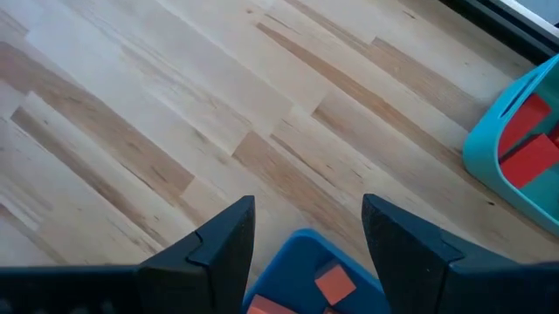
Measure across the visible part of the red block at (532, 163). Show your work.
Physical size ≈ 3.2 cm
Edge pixels: (521, 147), (540, 173)
Size in pixels = sqrt((540 - 521)^2 + (173 - 147)^2) = 32 px
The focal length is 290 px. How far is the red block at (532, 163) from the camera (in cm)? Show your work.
Distance = focal length * physical size / size in pixels = 290 * 3.2 / 32 = 29.0 cm
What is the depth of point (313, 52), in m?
0.32
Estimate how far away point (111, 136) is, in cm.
33.9
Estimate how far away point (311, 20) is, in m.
0.32
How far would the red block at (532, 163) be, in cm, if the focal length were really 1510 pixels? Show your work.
Distance = focal length * physical size / size in pixels = 1510 * 3.2 / 32 = 151.0 cm
